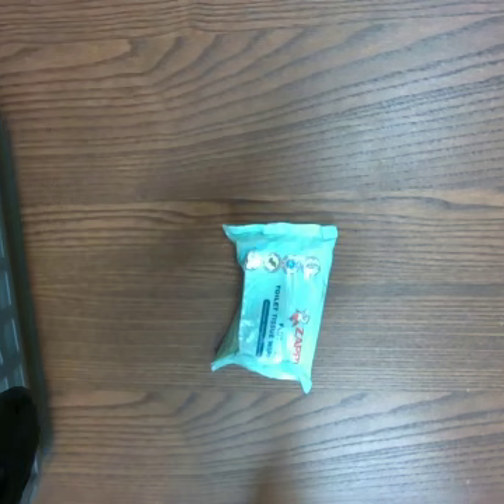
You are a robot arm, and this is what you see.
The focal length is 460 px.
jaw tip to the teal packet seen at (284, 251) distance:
250 millimeters
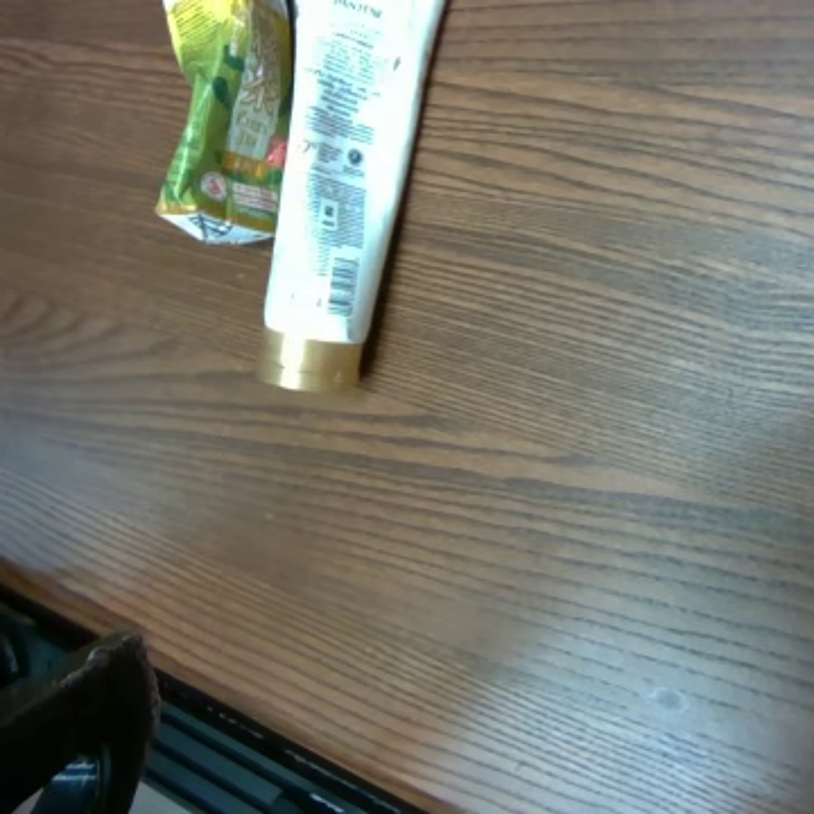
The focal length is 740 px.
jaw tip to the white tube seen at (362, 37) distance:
307 millimeters
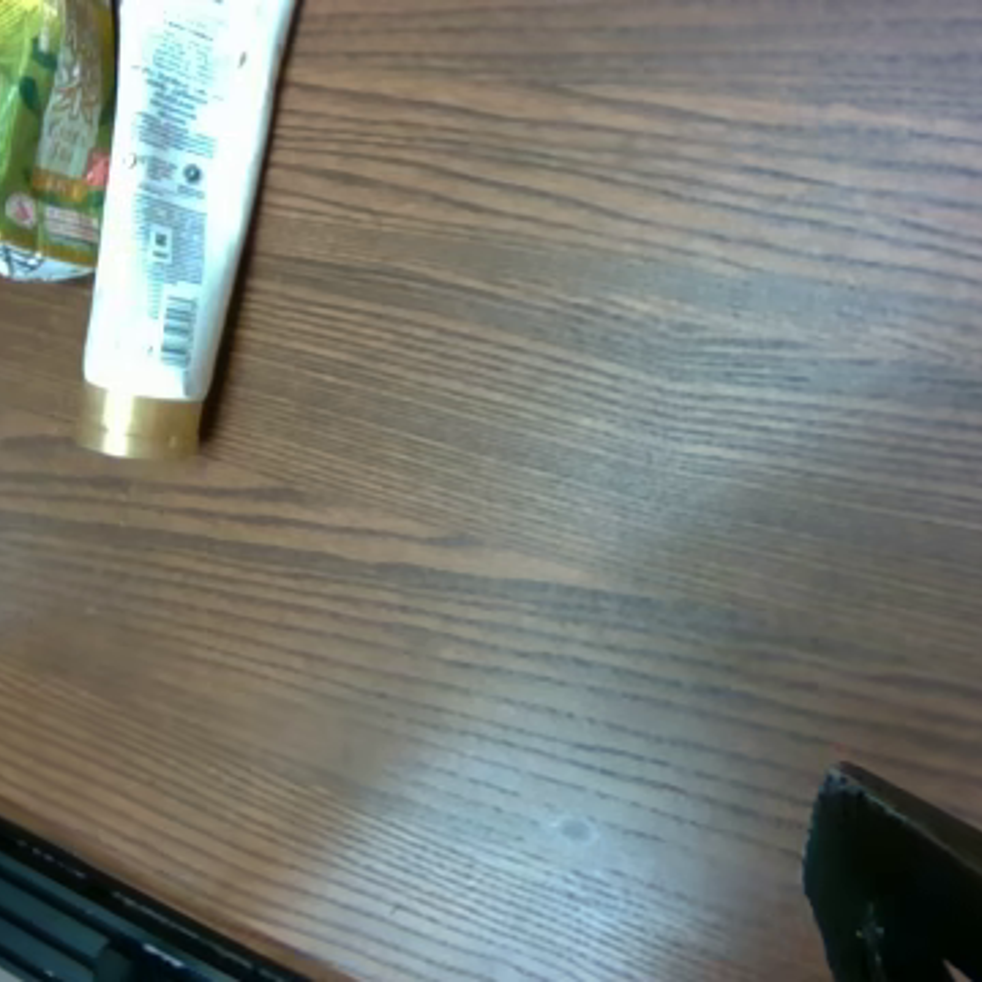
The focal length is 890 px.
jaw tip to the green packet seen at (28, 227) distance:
323 millimeters
